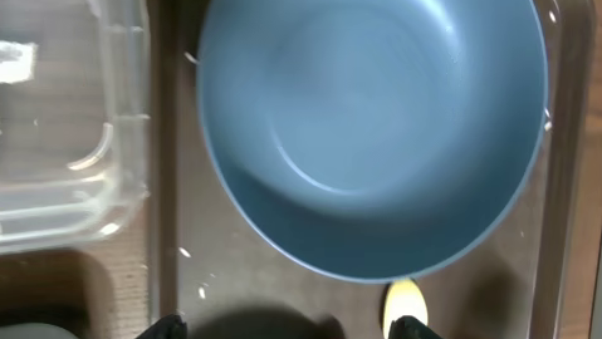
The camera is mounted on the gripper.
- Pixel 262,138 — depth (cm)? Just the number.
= 24.3
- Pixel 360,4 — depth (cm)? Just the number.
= 25.8
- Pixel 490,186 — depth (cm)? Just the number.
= 25.4
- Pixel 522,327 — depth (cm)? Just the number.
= 32.1
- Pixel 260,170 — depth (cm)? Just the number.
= 24.1
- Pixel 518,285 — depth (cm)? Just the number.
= 31.6
